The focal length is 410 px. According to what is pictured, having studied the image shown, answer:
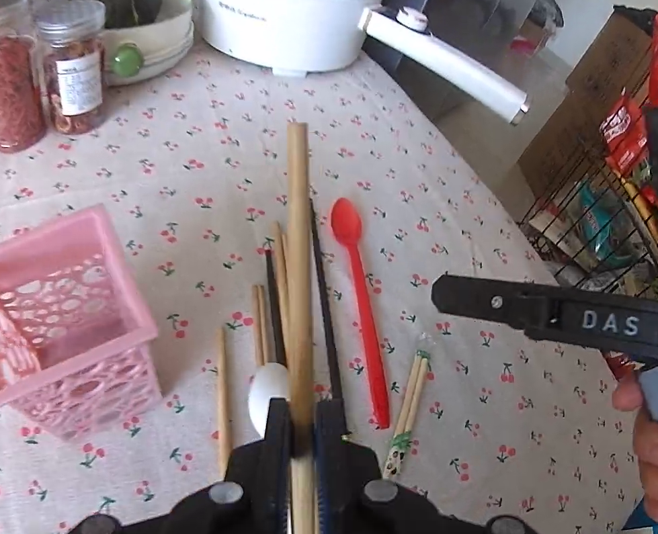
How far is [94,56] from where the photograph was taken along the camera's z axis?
0.897ft

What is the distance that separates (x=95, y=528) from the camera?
56 mm

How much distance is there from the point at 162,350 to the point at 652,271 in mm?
483

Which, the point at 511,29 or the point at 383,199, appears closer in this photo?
the point at 383,199

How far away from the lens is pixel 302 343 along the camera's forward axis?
0.376 ft

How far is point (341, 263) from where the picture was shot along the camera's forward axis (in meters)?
0.322

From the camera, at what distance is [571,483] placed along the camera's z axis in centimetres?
26.0

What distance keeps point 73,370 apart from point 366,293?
0.701 ft

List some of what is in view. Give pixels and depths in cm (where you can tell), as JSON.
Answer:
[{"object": "red spoon", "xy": [361, 316], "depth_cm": 29.2}, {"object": "pink perforated basket", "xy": [64, 316], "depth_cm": 20.4}, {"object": "wire rack", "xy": [630, 213]}, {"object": "white pot", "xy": [292, 7], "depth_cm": 37.5}, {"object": "wooden chopstick", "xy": [297, 261]}, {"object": "squash", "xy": [137, 13], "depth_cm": 33.1}]

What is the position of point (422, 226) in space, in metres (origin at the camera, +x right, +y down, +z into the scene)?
(0.086, -0.039, 0.375)

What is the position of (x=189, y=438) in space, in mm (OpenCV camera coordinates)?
(-80, 99, 215)

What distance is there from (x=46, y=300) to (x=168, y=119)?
0.239m

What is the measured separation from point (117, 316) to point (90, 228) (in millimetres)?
83

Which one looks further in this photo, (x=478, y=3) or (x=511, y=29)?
(x=511, y=29)

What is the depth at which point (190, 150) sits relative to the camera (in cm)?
34.7

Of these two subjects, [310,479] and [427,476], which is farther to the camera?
[427,476]

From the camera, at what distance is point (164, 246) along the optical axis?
285 mm

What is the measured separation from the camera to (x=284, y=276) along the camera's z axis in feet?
0.966
